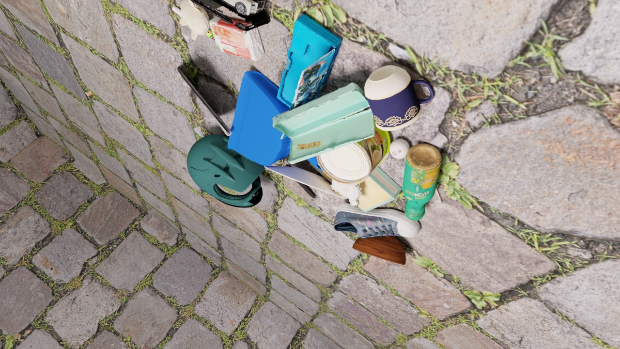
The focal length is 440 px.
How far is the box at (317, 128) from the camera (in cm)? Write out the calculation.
Edges: (275, 128), (362, 90)
True size ≈ 17.8 cm
Apparent size = sqrt((362 - 275)^2 + (128 - 90)^2) = 95 px
Distance from the camera = focal length * true size / apparent size = 440 * 17.8 / 95 = 82.4 cm
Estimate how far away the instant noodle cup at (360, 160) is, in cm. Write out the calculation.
Edges: (318, 170), (390, 136)
True size ≈ 16.3 cm
Apparent size = sqrt((390 - 318)^2 + (170 - 136)^2) = 80 px
Distance from the camera = focal length * true size / apparent size = 440 * 16.3 / 80 = 89.7 cm
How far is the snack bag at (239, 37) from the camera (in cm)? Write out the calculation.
Edges: (210, 29), (263, 45)
True size ≈ 11.7 cm
Apparent size = sqrt((263 - 210)^2 + (45 - 29)^2) = 55 px
Distance from the camera = focal length * true size / apparent size = 440 * 11.7 / 55 = 93.6 cm
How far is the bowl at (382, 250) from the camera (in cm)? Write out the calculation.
Edges: (353, 244), (405, 260)
True size ≈ 14.8 cm
Apparent size = sqrt((405 - 353)^2 + (260 - 244)^2) = 54 px
Distance from the camera = focal length * true size / apparent size = 440 * 14.8 / 54 = 120.6 cm
